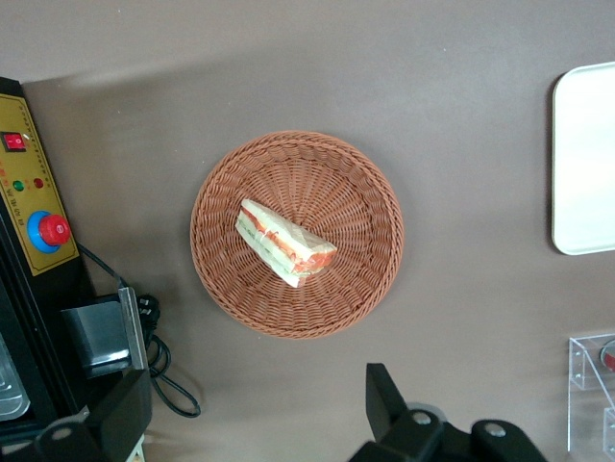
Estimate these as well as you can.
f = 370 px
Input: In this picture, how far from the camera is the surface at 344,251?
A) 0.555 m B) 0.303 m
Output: A) 0.555 m
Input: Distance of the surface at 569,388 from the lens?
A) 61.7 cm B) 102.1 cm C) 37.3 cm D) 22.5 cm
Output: A) 61.7 cm
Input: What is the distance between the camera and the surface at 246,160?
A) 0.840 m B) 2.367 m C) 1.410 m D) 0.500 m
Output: D) 0.500 m
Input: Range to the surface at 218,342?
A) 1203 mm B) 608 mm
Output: B) 608 mm
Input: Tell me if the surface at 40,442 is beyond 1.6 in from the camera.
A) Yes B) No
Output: A) Yes
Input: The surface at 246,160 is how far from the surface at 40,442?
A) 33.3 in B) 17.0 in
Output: B) 17.0 in
